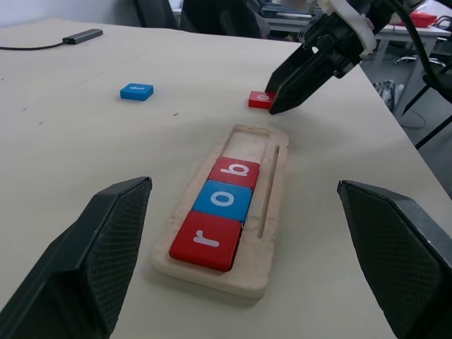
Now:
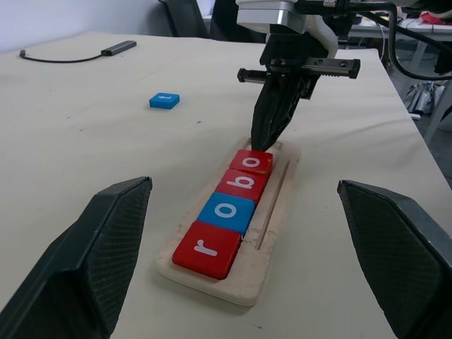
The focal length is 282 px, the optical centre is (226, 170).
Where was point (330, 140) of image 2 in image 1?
[315, 129]
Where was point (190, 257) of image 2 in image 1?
[189, 249]
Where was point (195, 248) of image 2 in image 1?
[194, 239]
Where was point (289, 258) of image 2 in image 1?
[290, 246]
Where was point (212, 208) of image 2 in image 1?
[208, 197]
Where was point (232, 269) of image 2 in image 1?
[236, 259]
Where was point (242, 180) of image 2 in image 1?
[236, 167]
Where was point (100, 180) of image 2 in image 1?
[76, 172]
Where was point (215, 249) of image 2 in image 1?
[217, 239]
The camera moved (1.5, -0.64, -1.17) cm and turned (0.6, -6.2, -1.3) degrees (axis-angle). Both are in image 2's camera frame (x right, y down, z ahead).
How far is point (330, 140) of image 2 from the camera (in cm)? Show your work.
In image 1: (315, 129)
Lens distortion: small
With the camera's turn undone = (315, 129) rotated by (-0.6, 6.2, 1.3) degrees = (351, 133)
Parallax in x = 351 - 330 = 21 px
Pixels from centre = 351 - 226 = 125 px
Depth = (focal length × move right - pixels from centre × move ahead) / parallax = (282 × 1.5 - 125 × (-1.17)) / 21 = (423 - (-146.25)) / 21 = 569.25 / 21 = 27.1 cm
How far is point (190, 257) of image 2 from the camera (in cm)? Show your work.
In image 1: (189, 249)
Lens distortion: small
With the camera's turn undone = (189, 249) rotated by (-0.6, 6.2, 1.3) degrees = (218, 251)
Parallax in x = 218 - 190 = 28 px
Pixels from centre = 218 - 226 = -8 px
Depth = (focal length × move right - pixels from centre × move ahead) / parallax = (282 × 1.5 - (-8) × (-1.17)) / 28 = (423 - 9.36) / 28 = 413.64 / 28 = 14.8 cm
